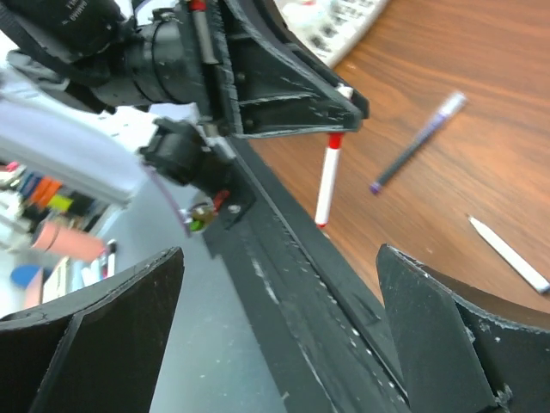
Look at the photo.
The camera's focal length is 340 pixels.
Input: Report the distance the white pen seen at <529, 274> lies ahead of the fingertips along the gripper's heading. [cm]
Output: 5.0
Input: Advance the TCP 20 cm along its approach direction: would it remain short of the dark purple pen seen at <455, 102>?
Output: Yes.
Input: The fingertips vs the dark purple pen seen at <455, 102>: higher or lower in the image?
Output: Lower.
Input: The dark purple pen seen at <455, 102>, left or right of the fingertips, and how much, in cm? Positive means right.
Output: 18.9
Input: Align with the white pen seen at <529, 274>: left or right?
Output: right
